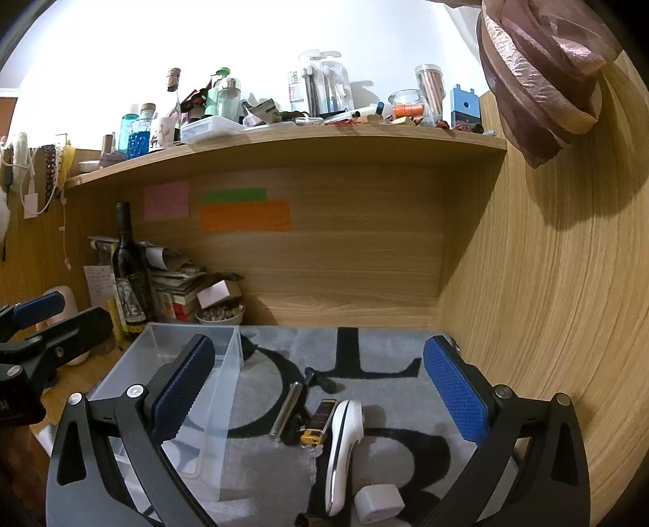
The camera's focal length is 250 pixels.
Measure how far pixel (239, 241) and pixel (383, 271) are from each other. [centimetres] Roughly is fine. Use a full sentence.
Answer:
The direct distance between pixel (239, 241) and pixel (383, 271) works out to 31 centimetres.
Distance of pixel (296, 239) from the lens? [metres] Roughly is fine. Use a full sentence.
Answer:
In camera coordinates, pixel (296, 239) has a depth of 0.50 metres.
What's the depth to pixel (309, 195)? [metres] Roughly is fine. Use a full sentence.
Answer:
The z-distance from the camera to pixel (309, 195) is 0.48 metres.
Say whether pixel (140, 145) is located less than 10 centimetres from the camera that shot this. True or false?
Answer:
False.
